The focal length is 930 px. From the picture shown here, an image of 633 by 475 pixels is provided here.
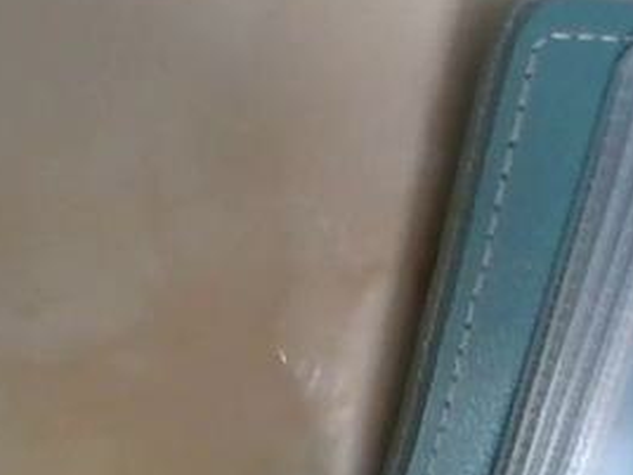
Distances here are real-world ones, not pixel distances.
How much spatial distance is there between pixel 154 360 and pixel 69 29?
28 millimetres

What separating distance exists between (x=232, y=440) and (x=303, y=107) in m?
0.031

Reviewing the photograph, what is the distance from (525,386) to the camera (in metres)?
0.091

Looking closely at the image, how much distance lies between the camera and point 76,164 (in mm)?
66

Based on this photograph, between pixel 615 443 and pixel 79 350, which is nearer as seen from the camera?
pixel 79 350

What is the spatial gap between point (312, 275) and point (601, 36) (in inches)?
1.28

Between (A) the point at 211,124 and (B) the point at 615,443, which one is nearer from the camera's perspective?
(A) the point at 211,124

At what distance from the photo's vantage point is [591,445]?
0.096 m

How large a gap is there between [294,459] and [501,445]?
0.021 m

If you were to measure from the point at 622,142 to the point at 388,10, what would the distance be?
2.5 cm

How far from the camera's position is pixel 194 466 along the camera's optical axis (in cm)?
8.4

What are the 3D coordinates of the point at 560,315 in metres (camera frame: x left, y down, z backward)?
(-0.024, 0.008, -0.089)

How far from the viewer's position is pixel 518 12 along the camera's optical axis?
7.9cm

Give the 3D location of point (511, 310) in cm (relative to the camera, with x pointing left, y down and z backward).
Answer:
(-1.8, 0.7, -8.7)

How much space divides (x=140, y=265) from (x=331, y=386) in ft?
0.084

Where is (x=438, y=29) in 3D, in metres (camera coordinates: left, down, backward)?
(-0.010, -0.017, -0.079)

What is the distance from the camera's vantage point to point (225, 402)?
0.083 m

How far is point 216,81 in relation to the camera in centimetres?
7.0

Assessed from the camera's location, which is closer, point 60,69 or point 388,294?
point 60,69

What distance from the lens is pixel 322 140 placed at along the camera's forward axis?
7.7cm

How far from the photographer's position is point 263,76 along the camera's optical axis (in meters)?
0.072
